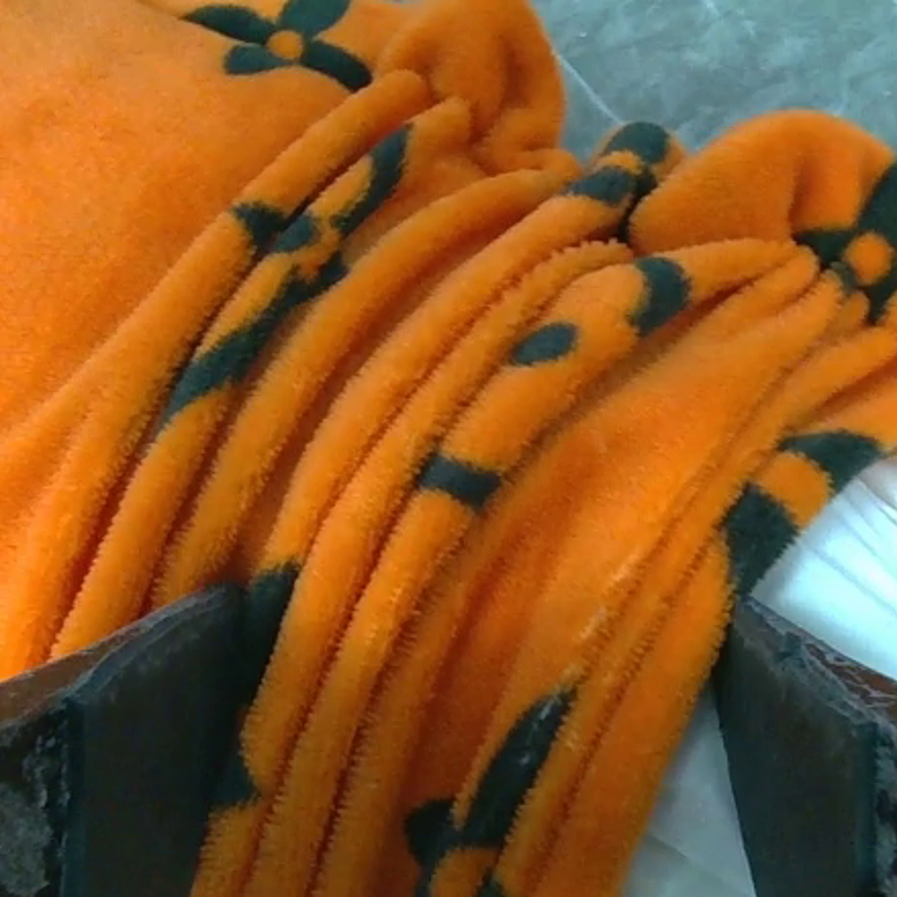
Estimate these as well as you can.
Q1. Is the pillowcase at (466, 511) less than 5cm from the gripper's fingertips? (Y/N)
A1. Y

